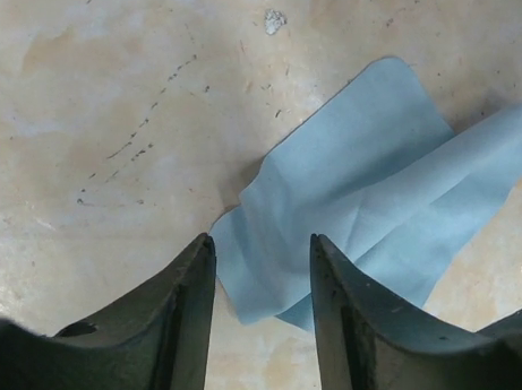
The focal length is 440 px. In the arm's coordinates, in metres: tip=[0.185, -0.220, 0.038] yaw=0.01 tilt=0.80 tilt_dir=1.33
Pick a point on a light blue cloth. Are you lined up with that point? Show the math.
Light blue cloth: pixel (374, 174)
Spot straight below the gripper: (249, 232)
Error right in the picture ≈ 0.054 m
Error up in the picture ≈ 0.021 m
Picture right, in the arm's axes = (cos(yaw), sin(yaw)) = (cos(0.01), sin(0.01)) = (1.000, 0.010)
Picture up, in the arm's axes = (-sin(yaw), cos(yaw)) = (-0.010, 1.000)
Move = error right × picture right + error up × picture up = 0.054 × (1.000, 0.010) + 0.021 × (-0.010, 1.000) = (0.054, 0.022) m
Target = tip + move = (0.185, -0.220) + (0.054, 0.022) = (0.239, -0.198) m
Length of the move = √(0.054² + 0.022²) = 0.058 m
Lined up (within 0.02 m)? 0.058 ≥ 0.02, so no
